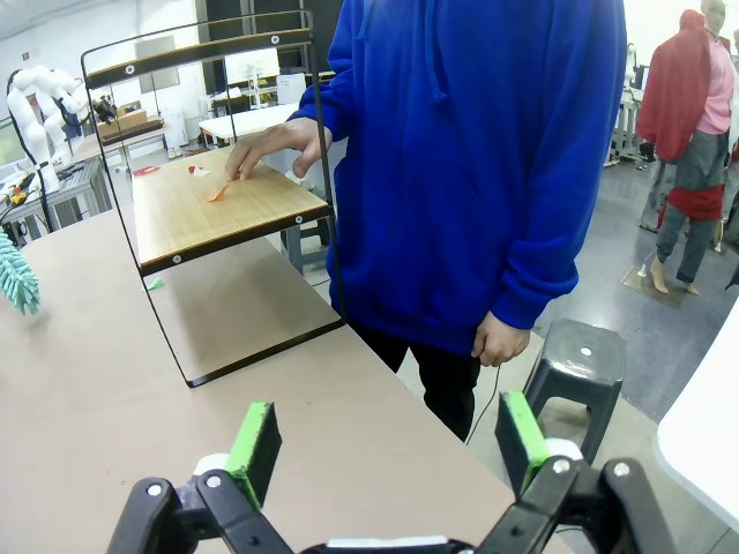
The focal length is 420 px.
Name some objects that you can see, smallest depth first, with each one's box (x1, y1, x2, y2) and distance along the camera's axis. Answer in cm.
white table: [0, 212, 513, 554]; 41.4 cm
gray plastic stool: [524, 320, 626, 463]; 103.2 cm
red jacket: [636, 10, 710, 162]; 141.9 cm
white table: [3, 158, 112, 240]; 179.3 cm
white table: [199, 103, 299, 140]; 186.2 cm
white table: [612, 89, 643, 162]; 399.2 cm

